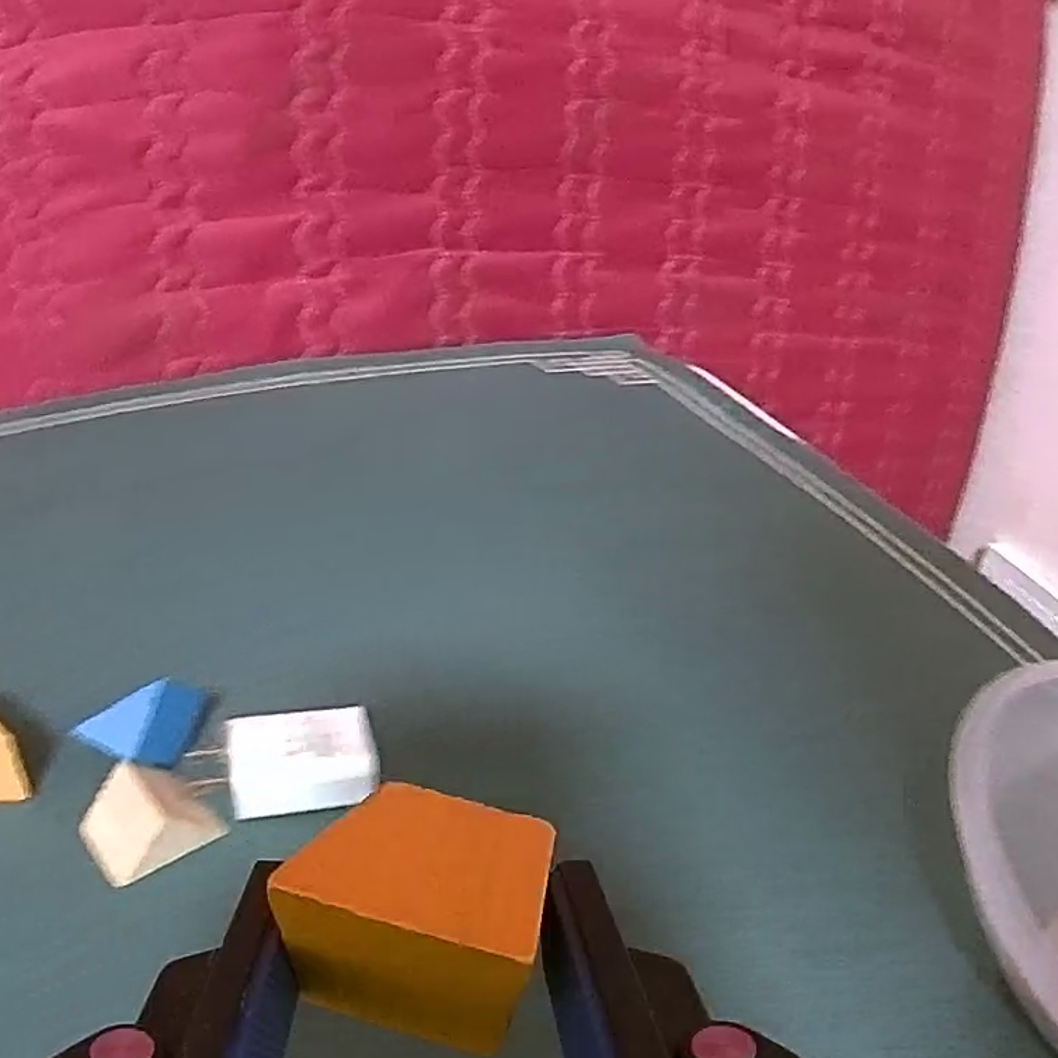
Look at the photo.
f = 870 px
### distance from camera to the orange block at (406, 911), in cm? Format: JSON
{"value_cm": 9.8}

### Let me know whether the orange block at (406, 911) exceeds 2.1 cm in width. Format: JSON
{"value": true}

